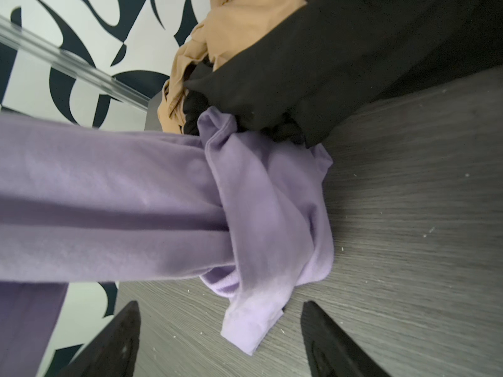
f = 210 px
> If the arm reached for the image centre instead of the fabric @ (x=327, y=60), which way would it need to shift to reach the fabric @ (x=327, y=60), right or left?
right
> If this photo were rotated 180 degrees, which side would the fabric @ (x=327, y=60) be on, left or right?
left
